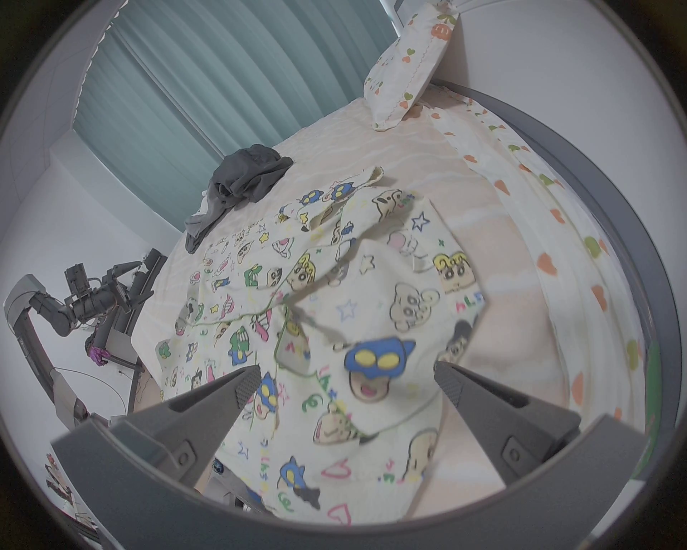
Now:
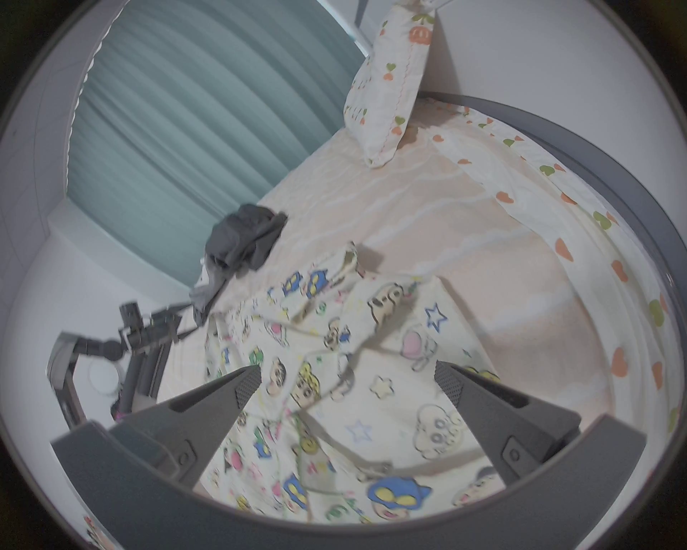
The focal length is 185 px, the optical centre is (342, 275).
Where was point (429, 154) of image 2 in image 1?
[425, 126]
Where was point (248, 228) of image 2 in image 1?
[257, 164]
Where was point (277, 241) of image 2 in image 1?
[280, 179]
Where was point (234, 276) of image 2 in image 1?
[233, 209]
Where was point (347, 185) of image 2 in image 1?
[352, 140]
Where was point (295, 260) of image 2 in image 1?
[295, 189]
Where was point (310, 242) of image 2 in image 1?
[310, 177]
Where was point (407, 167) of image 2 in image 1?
[404, 132]
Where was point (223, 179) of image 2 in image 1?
[233, 125]
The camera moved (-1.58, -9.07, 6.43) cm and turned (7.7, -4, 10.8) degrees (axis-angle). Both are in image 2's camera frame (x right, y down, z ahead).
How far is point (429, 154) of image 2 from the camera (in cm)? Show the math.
Same point in image 1: (425, 126)
Lens distortion: too large to triangulate
Estimated depth ≈ 29.7 cm
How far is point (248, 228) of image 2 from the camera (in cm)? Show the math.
Same point in image 1: (257, 164)
Lens distortion: too large to triangulate
Estimated depth ≈ 47.7 cm
